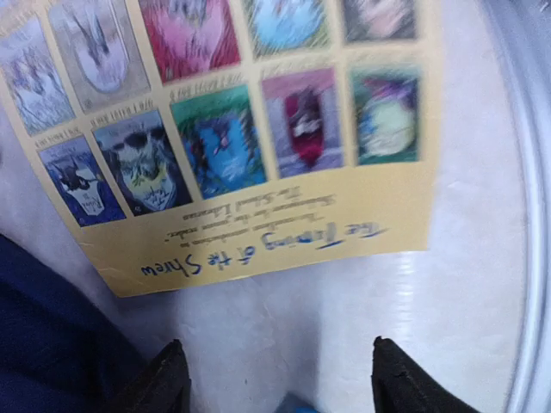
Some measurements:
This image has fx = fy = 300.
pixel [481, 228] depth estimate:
0.13 m
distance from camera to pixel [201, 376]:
0.14 m
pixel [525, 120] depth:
0.14 m
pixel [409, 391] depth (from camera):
0.06 m
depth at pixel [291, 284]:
0.14 m
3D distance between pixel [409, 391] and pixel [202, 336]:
0.10 m
